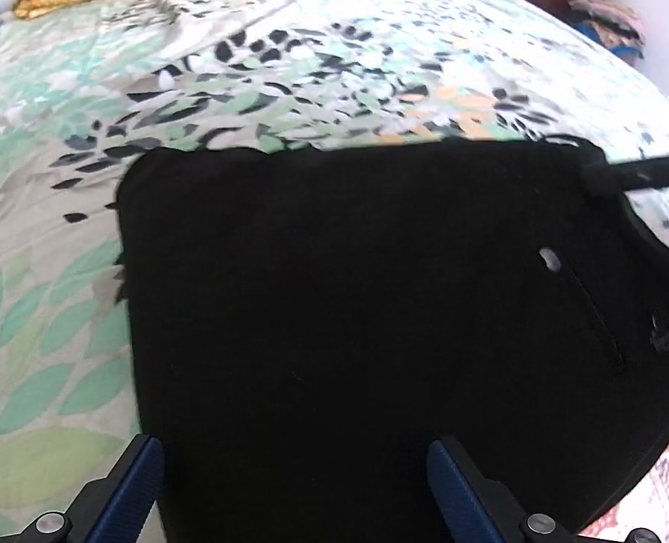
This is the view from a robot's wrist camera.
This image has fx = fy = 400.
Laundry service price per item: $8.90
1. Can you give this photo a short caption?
Black cloth on a leafy bedsheet
2. Distance of the spot near x=363, y=372 from the lens (millimeters)? Leave out the unit.
143
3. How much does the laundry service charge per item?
The laundry service charges $8.90 per item.
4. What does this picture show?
A piece of black fabric lies spread out on a bed with a leaf-patterned sheet, with blue and black gripper fingers at the bottom edge.
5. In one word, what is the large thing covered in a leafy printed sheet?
Bed
